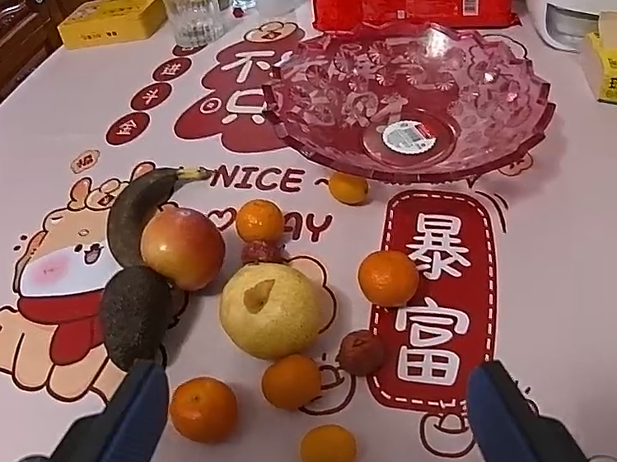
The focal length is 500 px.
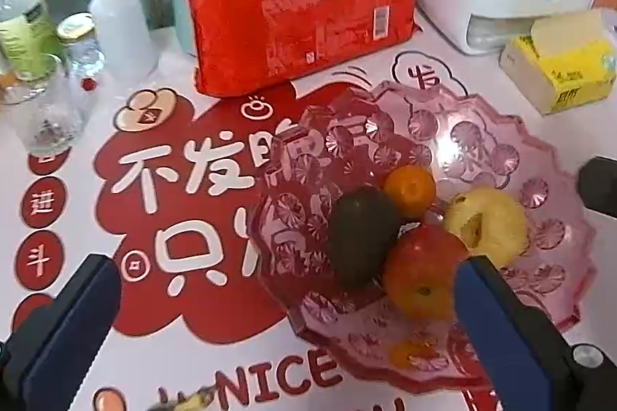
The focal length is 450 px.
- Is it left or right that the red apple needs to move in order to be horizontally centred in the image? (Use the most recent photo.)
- left
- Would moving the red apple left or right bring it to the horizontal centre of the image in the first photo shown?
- right
